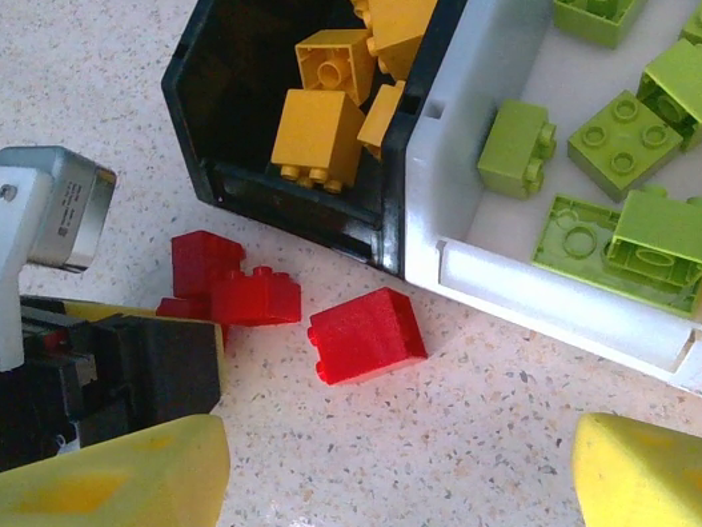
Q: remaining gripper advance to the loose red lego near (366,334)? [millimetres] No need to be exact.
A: Approximately 113 millimetres
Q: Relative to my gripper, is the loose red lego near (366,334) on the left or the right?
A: Left
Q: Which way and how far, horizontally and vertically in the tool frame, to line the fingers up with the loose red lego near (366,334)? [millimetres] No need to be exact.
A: 12 millimetres to the left, 57 millimetres down
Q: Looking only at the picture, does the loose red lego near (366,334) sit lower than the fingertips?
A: No
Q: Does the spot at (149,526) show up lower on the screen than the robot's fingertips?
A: Yes
